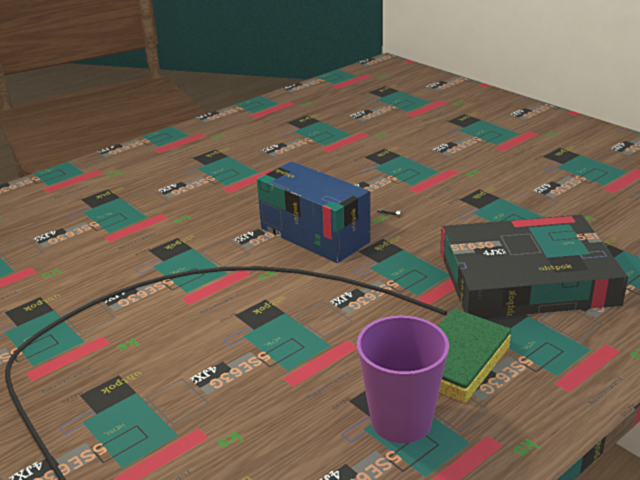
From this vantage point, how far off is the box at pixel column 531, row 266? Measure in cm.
89.7 centimeters
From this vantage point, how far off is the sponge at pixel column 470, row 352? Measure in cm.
80.0 centimeters
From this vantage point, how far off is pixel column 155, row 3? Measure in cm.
336.4 centimeters
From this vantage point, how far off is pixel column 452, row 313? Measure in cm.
85.5 centimeters
